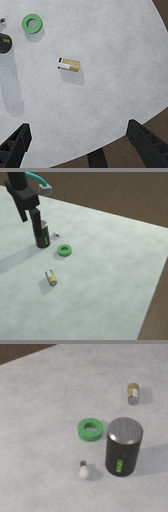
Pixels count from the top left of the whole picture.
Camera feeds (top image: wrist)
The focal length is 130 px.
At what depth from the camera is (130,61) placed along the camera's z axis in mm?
412

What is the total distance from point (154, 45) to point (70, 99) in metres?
0.356

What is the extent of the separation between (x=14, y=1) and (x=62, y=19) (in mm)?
181

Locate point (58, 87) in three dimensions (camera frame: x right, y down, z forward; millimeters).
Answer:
(-81, 12, 405)

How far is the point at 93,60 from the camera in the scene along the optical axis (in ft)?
1.308

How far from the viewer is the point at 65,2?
0.349 metres

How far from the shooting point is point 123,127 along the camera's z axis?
46.5cm

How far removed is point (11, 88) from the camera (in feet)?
1.274

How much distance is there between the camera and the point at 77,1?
1.157 ft

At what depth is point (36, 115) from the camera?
0.419 m

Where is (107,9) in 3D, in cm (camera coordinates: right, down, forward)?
(8.1, -23.6, 36.8)

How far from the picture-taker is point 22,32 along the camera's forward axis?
1.161 feet
